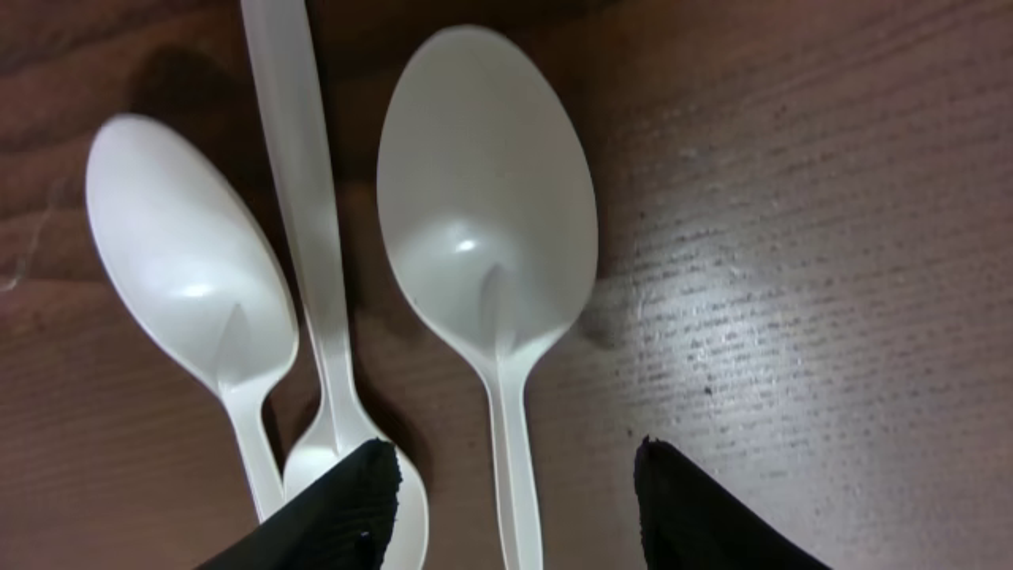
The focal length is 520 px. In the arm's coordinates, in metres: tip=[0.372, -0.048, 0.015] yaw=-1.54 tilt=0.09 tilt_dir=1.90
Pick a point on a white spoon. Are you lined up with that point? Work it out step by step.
White spoon: at (483, 176)
Spot straight below the gripper: (512, 402)
Error right in the image ≈ -0.005 m
Error up in the image ≈ 0.050 m
Image right, in the arm's axes = (cos(yaw), sin(yaw)) = (cos(-1.54), sin(-1.54)) = (0.031, -1.000)
Image up, in the arm's axes = (-sin(yaw), cos(yaw)) = (1.000, 0.031)
Move = error right * image right + error up * image up = -0.005 * (0.031, -1.000) + 0.050 * (1.000, 0.031) = (0.050, 0.007) m
Goal = tip + move = (0.372, -0.048) + (0.050, 0.007) = (0.422, -0.041) m
Distance to move = sqrt(0.050^2 + 0.007^2) = 0.050 m
Lined up (within 0.02 m)? 0.050 >= 0.02, so no
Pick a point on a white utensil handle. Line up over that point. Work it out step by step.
White utensil handle: at (512, 450)
Spot straight below the gripper: (512, 402)
Error right in the image ≈ 0.000 m
Error up in the image ≈ -0.017 m
Image right, in the arm's axes = (cos(yaw), sin(yaw)) = (cos(-1.54), sin(-1.54)) = (0.031, -1.000)
Image up, in the arm's axes = (-sin(yaw), cos(yaw)) = (1.000, 0.031)
Move = error right * image right + error up * image up = 0.000 * (0.031, -1.000) + (-0.017) * (1.000, 0.031) = (-0.017, -0.001) m
Goal = tip + move = (0.372, -0.048) + (-0.017, -0.001) = (0.355, -0.049) m
Distance to move = sqrt((-0.017)^2 + (-0.001)^2) = 0.017 m
Already lined up (within 0.02 m)? 0.017 < 0.02, so yes
